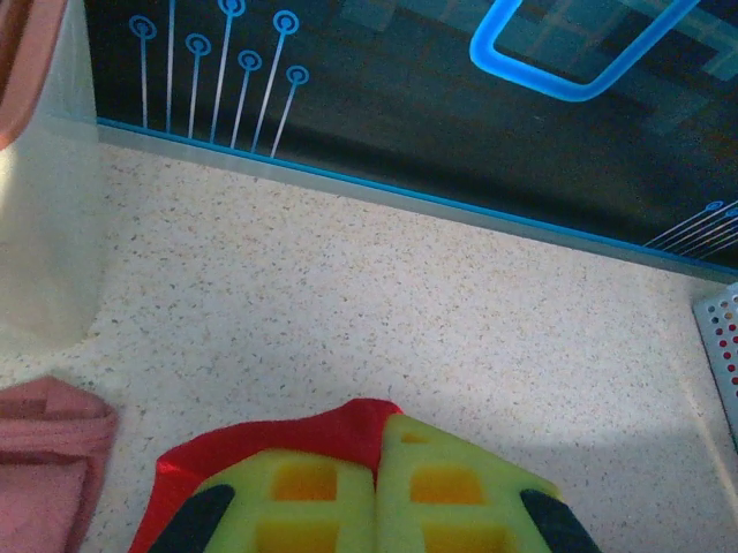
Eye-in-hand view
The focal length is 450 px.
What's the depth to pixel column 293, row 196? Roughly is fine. 402mm
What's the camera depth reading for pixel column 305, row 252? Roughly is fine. 382mm
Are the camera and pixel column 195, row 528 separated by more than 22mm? yes
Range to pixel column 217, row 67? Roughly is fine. 339mm
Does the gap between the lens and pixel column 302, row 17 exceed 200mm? yes
